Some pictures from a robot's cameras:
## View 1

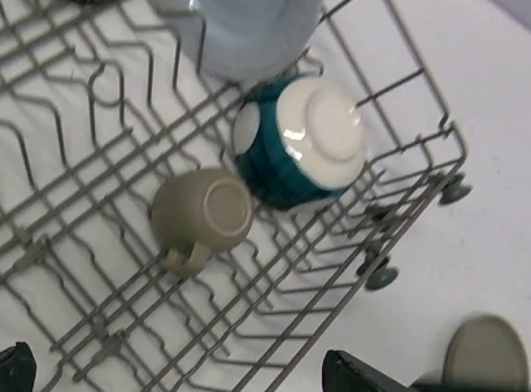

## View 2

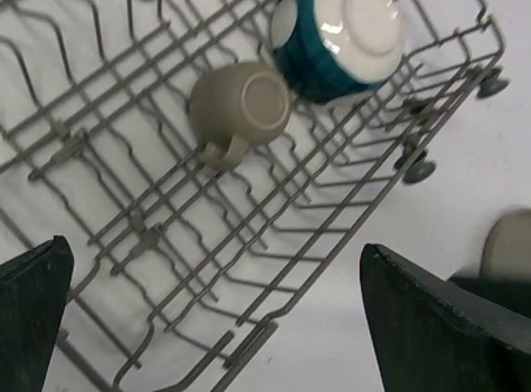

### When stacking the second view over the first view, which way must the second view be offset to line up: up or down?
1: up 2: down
2

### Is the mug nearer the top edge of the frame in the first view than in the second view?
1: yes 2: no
2

